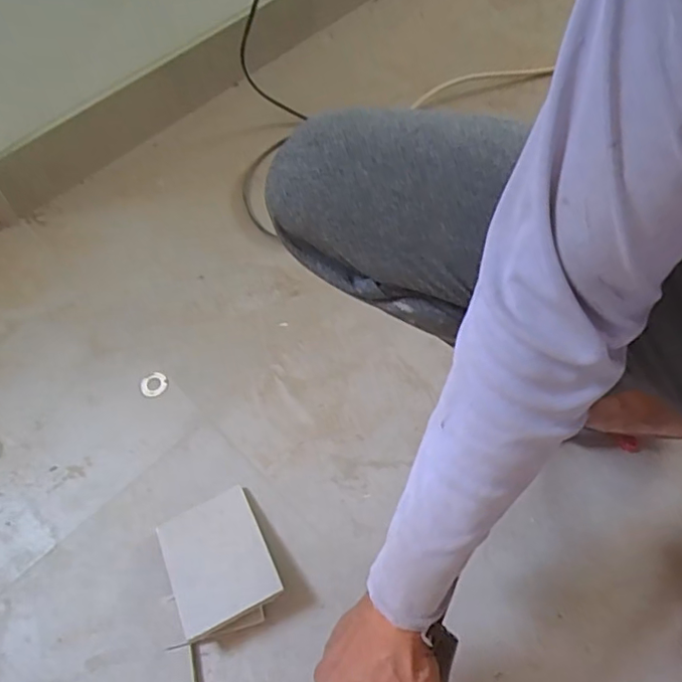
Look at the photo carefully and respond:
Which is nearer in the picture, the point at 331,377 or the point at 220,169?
the point at 331,377

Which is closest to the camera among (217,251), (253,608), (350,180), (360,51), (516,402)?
(516,402)

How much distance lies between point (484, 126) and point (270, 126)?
0.536 meters

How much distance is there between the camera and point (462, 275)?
0.385m

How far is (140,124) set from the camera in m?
0.809

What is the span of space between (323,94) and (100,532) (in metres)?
0.760

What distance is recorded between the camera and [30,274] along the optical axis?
0.714 metres

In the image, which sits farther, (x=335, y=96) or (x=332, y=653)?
(x=335, y=96)

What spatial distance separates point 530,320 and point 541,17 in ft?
3.092

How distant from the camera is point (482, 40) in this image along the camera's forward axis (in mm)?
1014

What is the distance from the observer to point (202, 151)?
0.816 meters

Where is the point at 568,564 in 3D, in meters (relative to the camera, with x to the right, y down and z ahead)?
(0.228, 0.224, 0.564)

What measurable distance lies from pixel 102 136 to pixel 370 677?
0.726 metres

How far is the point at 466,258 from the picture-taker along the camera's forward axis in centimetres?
37.8

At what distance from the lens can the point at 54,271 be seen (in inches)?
28.24

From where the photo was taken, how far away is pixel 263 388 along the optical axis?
0.653m

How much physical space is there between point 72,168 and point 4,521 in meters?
0.452

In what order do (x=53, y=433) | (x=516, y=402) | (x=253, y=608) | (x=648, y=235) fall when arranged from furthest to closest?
1. (x=53, y=433)
2. (x=253, y=608)
3. (x=516, y=402)
4. (x=648, y=235)

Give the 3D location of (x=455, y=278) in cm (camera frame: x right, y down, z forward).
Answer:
(7.8, -4.3, 38.7)

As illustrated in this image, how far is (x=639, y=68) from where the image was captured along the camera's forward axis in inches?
8.16

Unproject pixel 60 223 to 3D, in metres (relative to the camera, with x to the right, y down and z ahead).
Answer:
(-0.372, -0.156, 0.751)

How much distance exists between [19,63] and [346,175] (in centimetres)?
73.0

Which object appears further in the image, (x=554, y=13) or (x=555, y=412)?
(x=554, y=13)
